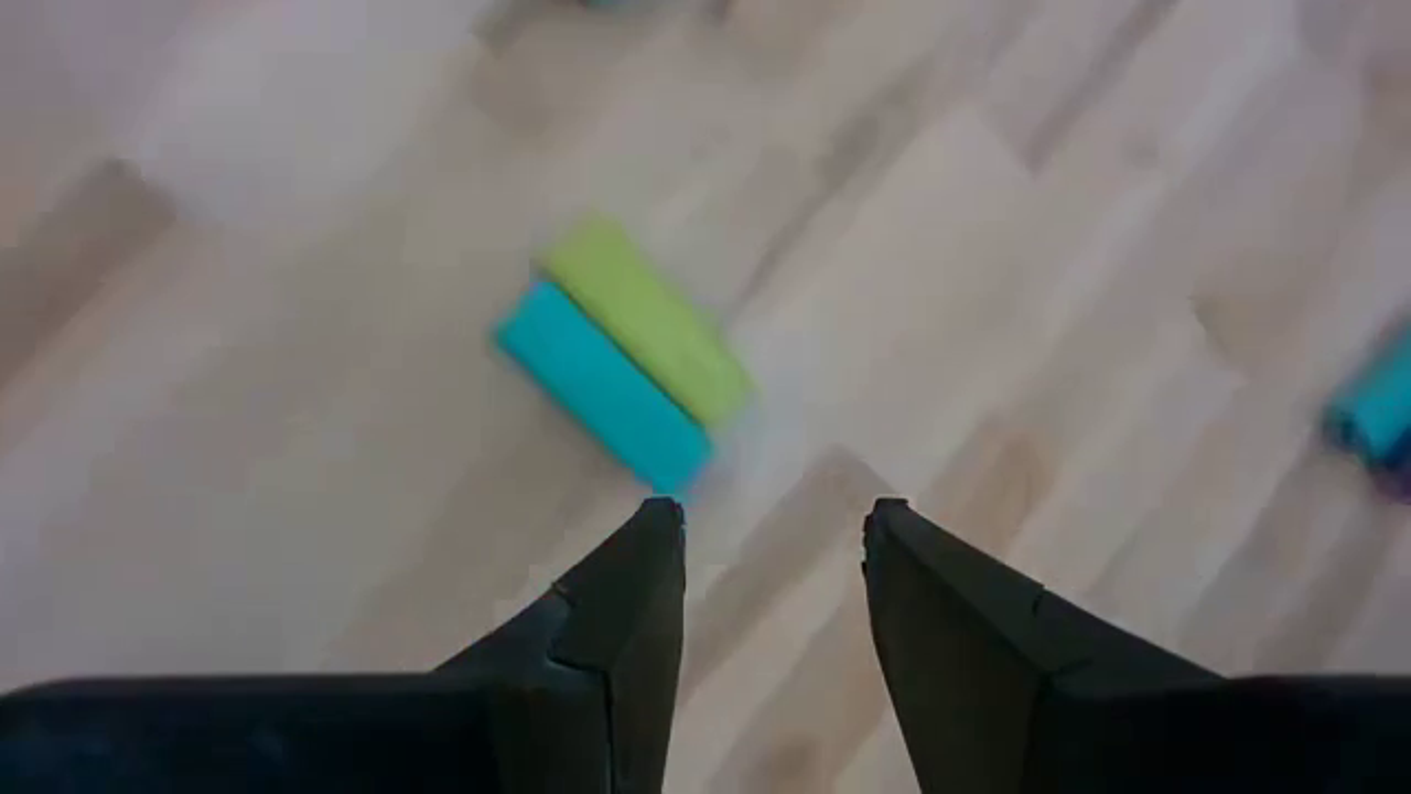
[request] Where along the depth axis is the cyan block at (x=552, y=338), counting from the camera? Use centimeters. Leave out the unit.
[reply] 21.6
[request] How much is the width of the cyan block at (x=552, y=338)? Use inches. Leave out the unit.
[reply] 0.9
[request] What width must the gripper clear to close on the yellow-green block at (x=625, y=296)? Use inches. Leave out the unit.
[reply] 1.0
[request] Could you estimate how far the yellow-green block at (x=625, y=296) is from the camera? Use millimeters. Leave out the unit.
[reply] 222
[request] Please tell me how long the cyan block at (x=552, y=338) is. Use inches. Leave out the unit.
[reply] 2.9
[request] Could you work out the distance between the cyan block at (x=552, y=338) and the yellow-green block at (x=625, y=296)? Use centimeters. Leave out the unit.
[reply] 2.6
